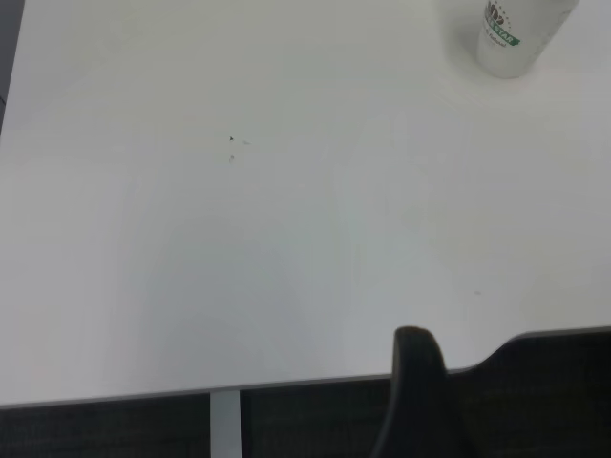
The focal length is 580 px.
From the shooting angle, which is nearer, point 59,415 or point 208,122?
point 208,122

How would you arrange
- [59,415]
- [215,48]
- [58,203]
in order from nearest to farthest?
[58,203], [215,48], [59,415]

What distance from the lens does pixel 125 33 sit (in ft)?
1.992

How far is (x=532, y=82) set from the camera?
590mm

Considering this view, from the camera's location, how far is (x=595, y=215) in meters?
0.529

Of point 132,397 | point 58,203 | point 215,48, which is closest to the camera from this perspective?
point 132,397

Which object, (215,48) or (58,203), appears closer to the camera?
(58,203)

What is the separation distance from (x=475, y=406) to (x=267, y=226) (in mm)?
937

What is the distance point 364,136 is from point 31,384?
1.165ft

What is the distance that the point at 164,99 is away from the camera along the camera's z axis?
57.3 centimetres

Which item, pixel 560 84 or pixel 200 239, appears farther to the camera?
pixel 560 84

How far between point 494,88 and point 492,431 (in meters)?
0.902

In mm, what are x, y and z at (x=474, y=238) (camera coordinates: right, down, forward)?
(144, 2, 518)

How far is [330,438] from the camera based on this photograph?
125.5cm

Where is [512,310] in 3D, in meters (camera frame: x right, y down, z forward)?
(0.167, 0.062, 0.490)

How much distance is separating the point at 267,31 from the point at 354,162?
0.180 m

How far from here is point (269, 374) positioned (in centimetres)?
46.3

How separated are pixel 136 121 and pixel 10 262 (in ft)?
0.560

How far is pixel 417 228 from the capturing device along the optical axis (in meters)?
0.520

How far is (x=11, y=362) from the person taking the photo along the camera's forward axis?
46.4 cm

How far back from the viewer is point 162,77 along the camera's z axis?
585 millimetres

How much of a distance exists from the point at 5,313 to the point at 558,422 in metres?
1.157

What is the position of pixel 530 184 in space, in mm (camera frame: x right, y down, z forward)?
(201, -47, 541)
